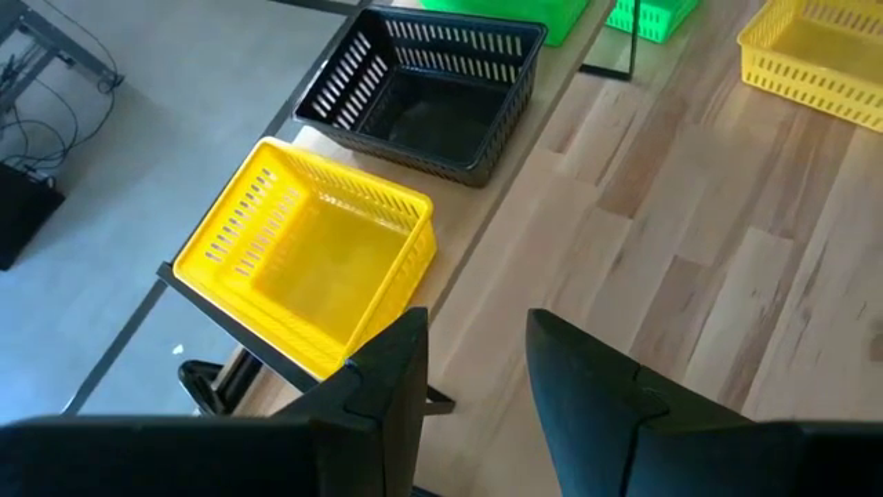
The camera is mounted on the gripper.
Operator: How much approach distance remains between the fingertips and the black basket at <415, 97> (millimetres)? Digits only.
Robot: 308
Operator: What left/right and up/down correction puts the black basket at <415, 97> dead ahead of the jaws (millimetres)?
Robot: left: 36, up: 50
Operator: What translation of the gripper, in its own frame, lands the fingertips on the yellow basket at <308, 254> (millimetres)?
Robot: left: 117, down: 65, forward: 229
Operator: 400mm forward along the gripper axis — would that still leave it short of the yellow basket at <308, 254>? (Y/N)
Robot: N
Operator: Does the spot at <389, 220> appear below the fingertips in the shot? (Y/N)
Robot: N
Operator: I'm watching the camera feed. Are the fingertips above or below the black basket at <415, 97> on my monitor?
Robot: below
